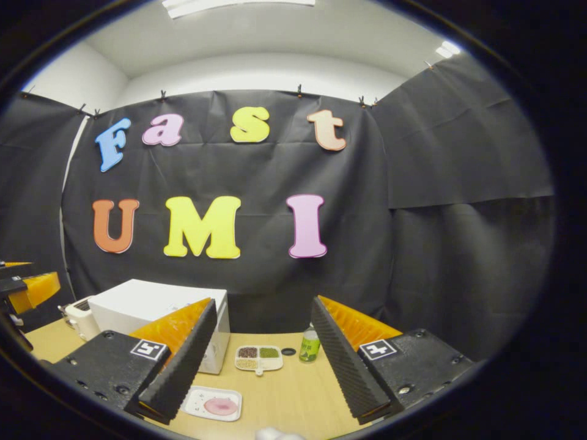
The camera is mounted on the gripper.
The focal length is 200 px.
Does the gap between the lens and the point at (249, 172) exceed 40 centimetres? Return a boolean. true
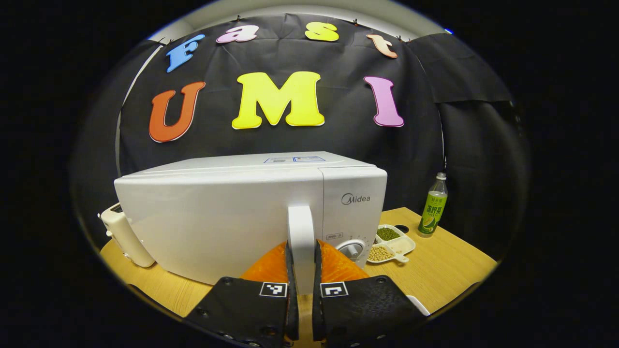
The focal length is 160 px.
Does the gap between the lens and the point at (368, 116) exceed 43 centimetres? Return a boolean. true
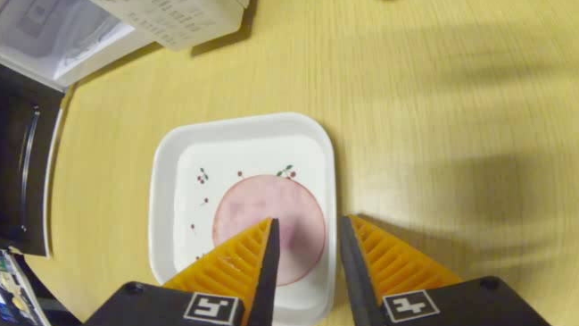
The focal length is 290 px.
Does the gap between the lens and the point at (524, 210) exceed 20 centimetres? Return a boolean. false
